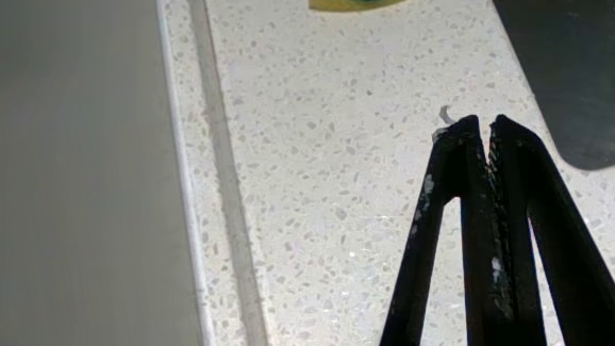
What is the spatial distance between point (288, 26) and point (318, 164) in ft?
0.293

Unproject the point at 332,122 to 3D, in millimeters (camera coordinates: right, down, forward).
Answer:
(13, -25, 350)

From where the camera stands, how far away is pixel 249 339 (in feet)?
0.932

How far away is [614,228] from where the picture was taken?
29.7cm

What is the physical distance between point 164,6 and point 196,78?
0.140ft

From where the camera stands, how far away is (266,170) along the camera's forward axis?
0.338 meters

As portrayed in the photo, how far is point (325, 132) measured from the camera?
34.8 centimetres

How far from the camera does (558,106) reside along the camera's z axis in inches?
22.50

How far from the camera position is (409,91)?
0.351 meters

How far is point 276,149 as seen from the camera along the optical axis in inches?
13.61

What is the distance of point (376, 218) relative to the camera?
1.043 feet

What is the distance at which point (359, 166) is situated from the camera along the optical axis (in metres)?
0.335

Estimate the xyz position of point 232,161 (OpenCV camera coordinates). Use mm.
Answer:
(-34, -5, 339)

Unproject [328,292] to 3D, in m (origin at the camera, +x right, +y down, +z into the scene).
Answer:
(0.010, 0.052, 0.301)

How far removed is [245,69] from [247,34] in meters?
0.024
